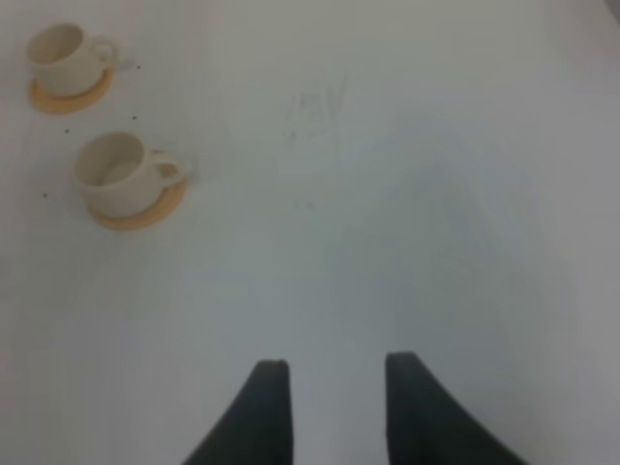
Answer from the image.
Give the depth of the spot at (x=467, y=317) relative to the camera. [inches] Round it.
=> 13
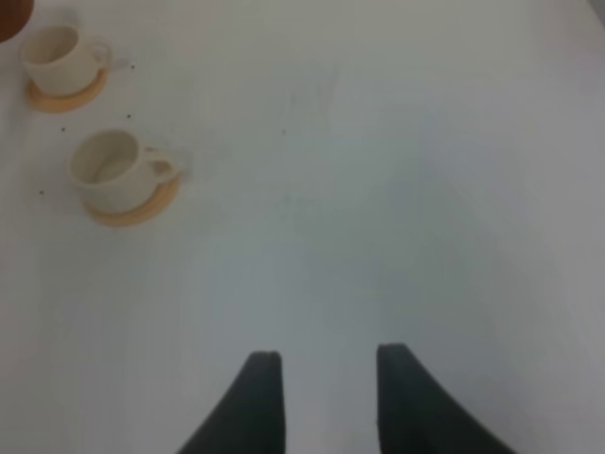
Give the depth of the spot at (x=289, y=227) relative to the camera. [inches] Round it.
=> 14
